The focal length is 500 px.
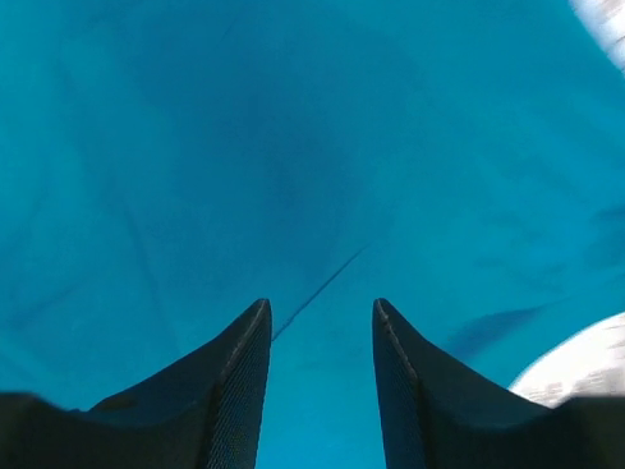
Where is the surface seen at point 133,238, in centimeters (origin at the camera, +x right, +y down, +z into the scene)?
(-7.4, 0.2, 20.8)

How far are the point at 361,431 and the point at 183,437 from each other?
0.217 meters

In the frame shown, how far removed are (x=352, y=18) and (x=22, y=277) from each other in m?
0.169

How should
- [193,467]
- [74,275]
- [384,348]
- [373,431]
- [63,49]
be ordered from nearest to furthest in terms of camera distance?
1. [193,467]
2. [384,348]
3. [63,49]
4. [74,275]
5. [373,431]

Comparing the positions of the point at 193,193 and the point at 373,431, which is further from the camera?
the point at 373,431

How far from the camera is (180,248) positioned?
21.3 cm

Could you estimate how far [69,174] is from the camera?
197mm

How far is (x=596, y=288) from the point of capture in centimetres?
23.1

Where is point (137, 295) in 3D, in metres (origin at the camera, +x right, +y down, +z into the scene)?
(-0.075, 0.026, 0.217)

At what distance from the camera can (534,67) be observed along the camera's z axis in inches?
7.91

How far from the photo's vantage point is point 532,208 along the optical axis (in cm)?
22.1

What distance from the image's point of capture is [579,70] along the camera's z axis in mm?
204

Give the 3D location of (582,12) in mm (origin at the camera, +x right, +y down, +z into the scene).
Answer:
(108, -89, 198)

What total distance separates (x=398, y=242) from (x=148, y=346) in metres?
0.121

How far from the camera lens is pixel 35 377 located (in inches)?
8.91

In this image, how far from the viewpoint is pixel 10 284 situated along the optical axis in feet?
0.689

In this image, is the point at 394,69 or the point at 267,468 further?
the point at 267,468

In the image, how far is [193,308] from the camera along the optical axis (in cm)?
22.2

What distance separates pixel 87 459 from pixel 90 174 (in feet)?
0.575

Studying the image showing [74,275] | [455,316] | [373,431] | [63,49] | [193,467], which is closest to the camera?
[193,467]

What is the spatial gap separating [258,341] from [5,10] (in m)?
0.152

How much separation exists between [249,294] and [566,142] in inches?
6.00
